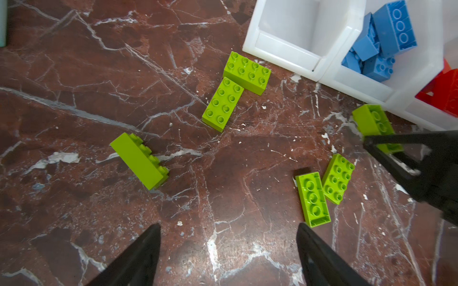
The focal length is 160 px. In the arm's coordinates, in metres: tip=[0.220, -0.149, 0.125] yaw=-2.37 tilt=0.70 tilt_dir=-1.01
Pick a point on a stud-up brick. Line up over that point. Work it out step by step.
Stud-up brick: at (337, 178)
Spot straight below the gripper: (210, 204)
Error right in the picture ~ 0.183 m
Error up in the picture ~ 0.031 m
Picture right, in the arm's axes = (cos(yaw), sin(yaw)) = (cos(-2.37), sin(-2.37)) = (-0.717, -0.697)
Picture up, in the arm's axes = (-sin(yaw), cos(yaw)) = (0.697, -0.717)
Move = error right * picture right + error up * picture up = 0.183 * (-0.717, -0.697) + 0.031 * (0.697, -0.717) = (-0.110, -0.150) m
Target = tip + move = (0.220, -0.149) + (-0.110, -0.150) = (0.110, -0.299) m
Distance to move = sqrt((-0.110)**2 + (-0.150)**2) = 0.186 m
Lined up already (within 0.02 m)? 0.186 >= 0.02, so no
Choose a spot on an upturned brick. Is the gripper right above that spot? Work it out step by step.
Upturned brick: at (313, 199)
Spot straight below the gripper: (210, 204)
Error right in the picture ~ 0.143 m
Error up in the picture ~ 0.003 m
Picture right, in the arm's axes = (cos(yaw), sin(yaw)) = (cos(-2.37), sin(-2.37)) = (-0.717, -0.697)
Picture up, in the arm's axes = (-sin(yaw), cos(yaw)) = (0.697, -0.717)
Move = error right * picture right + error up * picture up = 0.143 * (-0.717, -0.697) + 0.003 * (0.697, -0.717) = (-0.100, -0.102) m
Target = tip + move = (0.220, -0.149) + (-0.100, -0.102) = (0.120, -0.251) m
Distance to move = sqrt((-0.100)**2 + (-0.102)**2) = 0.143 m
Lined up (within 0.02 m)? 0.143 >= 0.02, so no
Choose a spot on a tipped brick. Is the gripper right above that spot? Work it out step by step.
Tipped brick: at (138, 161)
Spot straight below the gripper: (210, 204)
Error right in the picture ~ -0.081 m
Error up in the picture ~ 0.048 m
Picture right, in the arm's axes = (cos(yaw), sin(yaw)) = (cos(-2.37), sin(-2.37)) = (-0.717, -0.697)
Picture up, in the arm's axes = (-sin(yaw), cos(yaw)) = (0.697, -0.717)
Move = error right * picture right + error up * picture up = -0.081 * (-0.717, -0.697) + 0.048 * (0.697, -0.717) = (0.092, 0.022) m
Target = tip + move = (0.220, -0.149) + (0.092, 0.022) = (0.312, -0.127) m
Distance to move = sqrt(0.092**2 + 0.022**2) = 0.095 m
Lined up (within 0.02 m)? 0.095 >= 0.02, so no
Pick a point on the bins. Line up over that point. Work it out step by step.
Bins: at (285, 53)
Spot straight below the gripper: (210, 204)
Error right in the picture ~ 0.096 m
Error up in the picture ~ 0.189 m
Picture right, in the arm's axes = (cos(yaw), sin(yaw)) = (cos(-2.37), sin(-2.37)) = (-0.717, -0.697)
Picture up, in the arm's axes = (-sin(yaw), cos(yaw)) = (0.697, -0.717)
Move = error right * picture right + error up * picture up = 0.096 * (-0.717, -0.697) + 0.189 * (0.697, -0.717) = (0.063, -0.202) m
Target = tip + move = (0.220, -0.149) + (0.063, -0.202) = (0.283, -0.351) m
Distance to move = sqrt(0.063**2 + (-0.202)**2) = 0.212 m
Lined up already (within 0.02 m)? 0.212 >= 0.02, so no
